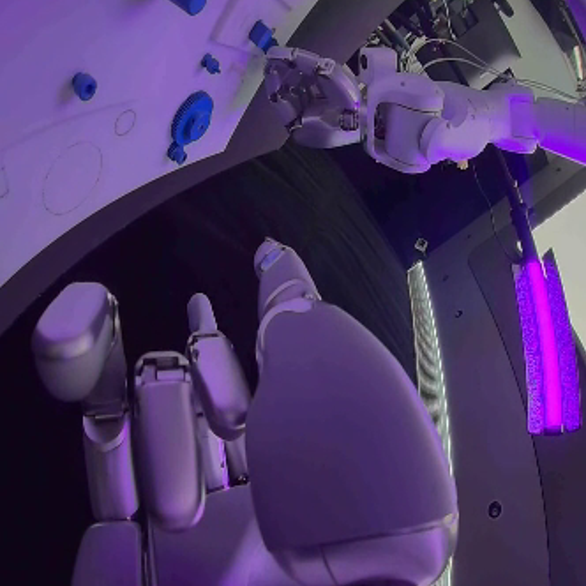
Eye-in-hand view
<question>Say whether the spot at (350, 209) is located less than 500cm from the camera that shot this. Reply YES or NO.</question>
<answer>YES</answer>
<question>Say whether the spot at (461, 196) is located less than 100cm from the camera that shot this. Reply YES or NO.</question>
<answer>NO</answer>
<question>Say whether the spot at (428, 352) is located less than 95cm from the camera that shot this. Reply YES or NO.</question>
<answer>NO</answer>
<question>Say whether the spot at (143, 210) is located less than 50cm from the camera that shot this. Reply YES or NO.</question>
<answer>YES</answer>
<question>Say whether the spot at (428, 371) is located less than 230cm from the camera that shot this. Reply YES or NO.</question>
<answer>YES</answer>
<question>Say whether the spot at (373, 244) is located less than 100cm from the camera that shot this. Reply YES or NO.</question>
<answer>NO</answer>
